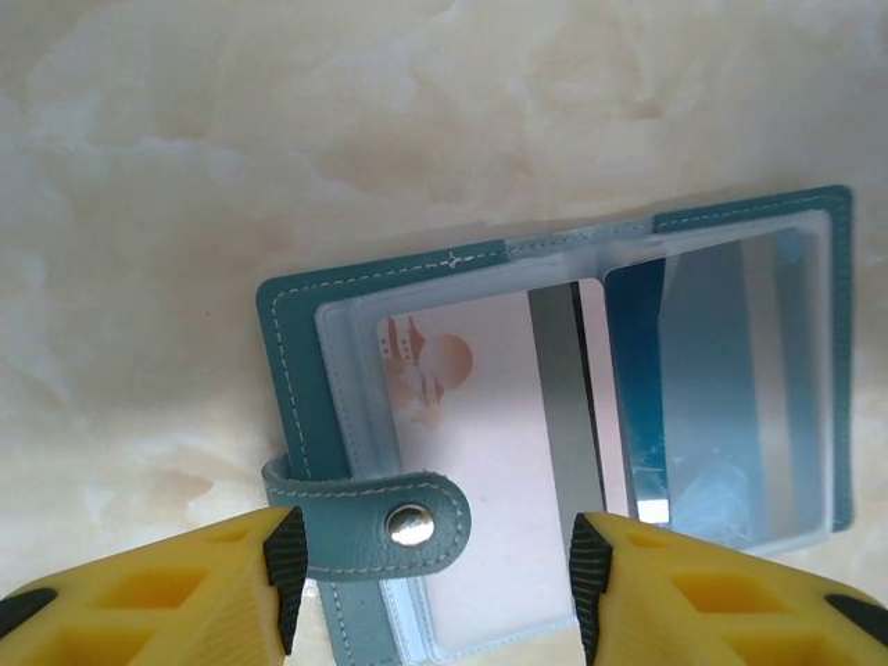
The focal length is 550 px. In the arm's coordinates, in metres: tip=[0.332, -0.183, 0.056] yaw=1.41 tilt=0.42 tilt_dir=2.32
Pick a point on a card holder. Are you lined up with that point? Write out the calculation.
Card holder: pixel (330, 387)
Where the gripper would land: (414, 492)
Error right in the picture ≈ -0.015 m
Error up in the picture ≈ 0.020 m
Picture right, in the arm's axes = (cos(yaw), sin(yaw)) = (cos(1.41), sin(1.41)) = (0.160, 0.987)
Picture up, in the arm's axes = (-sin(yaw), cos(yaw)) = (-0.987, 0.160)
Move = error right * picture right + error up * picture up = -0.015 * (0.160, 0.987) + 0.020 * (-0.987, 0.160) = (-0.022, -0.012) m
Goal = tip + move = (0.332, -0.183) + (-0.022, -0.012) = (0.310, -0.195) m
Length of the move = sqrt((-0.022)^2 + (-0.012)^2) = 0.025 m
Lined up (within 0.02 m)? 0.025 >= 0.02, so no
